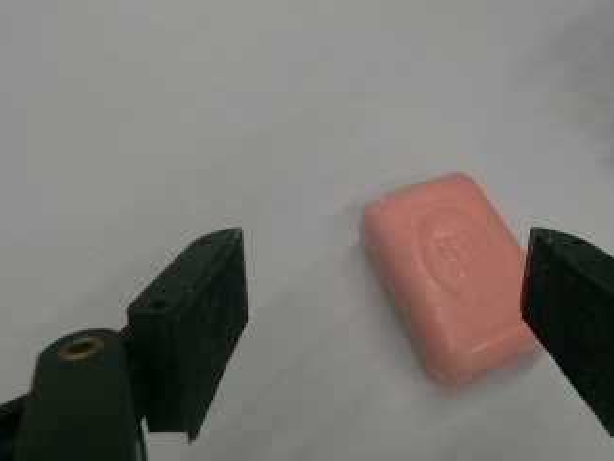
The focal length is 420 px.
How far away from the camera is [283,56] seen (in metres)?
0.254

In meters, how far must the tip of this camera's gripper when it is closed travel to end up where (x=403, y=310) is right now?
0.052

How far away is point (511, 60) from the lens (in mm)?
254

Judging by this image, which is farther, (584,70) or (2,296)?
(584,70)

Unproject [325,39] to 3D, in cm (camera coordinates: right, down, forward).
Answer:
(1.2, -12.1, 26.3)

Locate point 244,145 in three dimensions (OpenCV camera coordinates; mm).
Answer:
(-32, -44, 218)

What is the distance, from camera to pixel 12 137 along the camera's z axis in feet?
0.728

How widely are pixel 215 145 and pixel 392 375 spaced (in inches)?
5.55

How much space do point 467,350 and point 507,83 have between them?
0.181 m

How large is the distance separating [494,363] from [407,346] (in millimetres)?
35

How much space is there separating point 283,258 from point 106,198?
0.292ft

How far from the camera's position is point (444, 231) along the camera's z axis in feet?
0.520

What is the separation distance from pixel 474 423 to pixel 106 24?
0.299 m

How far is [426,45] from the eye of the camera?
0.261 metres

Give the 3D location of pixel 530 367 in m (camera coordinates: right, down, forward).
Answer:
(0.089, 0.055, 0.158)

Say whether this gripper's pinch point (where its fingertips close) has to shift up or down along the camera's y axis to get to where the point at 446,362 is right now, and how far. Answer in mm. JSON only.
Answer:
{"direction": "down", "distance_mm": 37}

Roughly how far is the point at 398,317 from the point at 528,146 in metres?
0.125

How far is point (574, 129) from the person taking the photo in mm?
223

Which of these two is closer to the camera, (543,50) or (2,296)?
(2,296)

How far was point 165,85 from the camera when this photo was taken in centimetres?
24.1

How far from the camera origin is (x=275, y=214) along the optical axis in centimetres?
19.7

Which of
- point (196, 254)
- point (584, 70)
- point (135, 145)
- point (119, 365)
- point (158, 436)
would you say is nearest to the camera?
point (119, 365)

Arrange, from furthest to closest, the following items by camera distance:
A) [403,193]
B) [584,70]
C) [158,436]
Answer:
[584,70], [403,193], [158,436]

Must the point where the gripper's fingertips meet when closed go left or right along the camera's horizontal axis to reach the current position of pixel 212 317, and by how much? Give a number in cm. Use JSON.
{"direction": "left", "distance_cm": 3.7}

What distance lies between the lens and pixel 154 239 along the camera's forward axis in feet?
0.626

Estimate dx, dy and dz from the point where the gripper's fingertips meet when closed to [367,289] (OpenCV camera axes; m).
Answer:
(0.007, 0.017, 0.064)

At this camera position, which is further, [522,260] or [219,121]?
[219,121]
